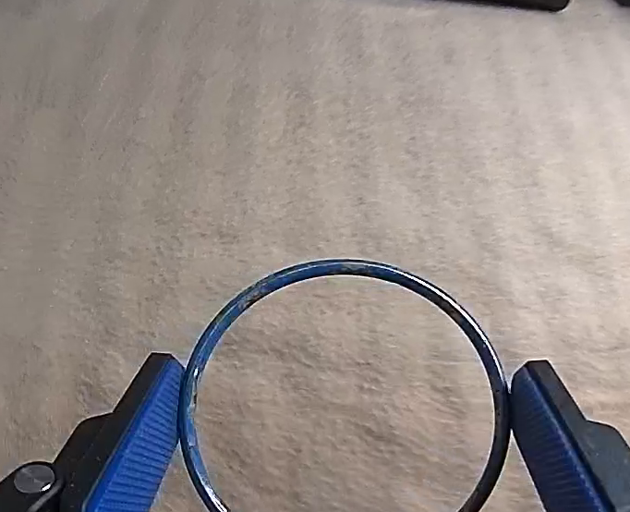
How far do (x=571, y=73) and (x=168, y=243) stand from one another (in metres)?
0.188

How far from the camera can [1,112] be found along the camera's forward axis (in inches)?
7.67

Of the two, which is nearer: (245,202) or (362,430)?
(362,430)

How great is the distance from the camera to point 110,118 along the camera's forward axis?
19.8 cm

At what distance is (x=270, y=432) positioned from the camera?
6.18 inches

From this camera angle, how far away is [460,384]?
16.7cm

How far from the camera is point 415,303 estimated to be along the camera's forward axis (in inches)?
6.98

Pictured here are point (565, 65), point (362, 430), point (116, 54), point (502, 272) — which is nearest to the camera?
point (362, 430)

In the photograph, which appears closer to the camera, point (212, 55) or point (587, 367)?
point (587, 367)

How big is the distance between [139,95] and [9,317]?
9.5 cm

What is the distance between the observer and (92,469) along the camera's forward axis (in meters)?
0.079

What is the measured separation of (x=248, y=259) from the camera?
17.9 centimetres

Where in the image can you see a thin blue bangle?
(343, 418)

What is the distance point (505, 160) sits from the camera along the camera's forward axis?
20.5cm

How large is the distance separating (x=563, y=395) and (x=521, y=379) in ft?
0.040

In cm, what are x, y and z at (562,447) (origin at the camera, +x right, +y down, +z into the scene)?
(4.2, 3.3, 8.7)

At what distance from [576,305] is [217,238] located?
123mm

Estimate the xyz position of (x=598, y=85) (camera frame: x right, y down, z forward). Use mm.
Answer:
(130, -77, 230)
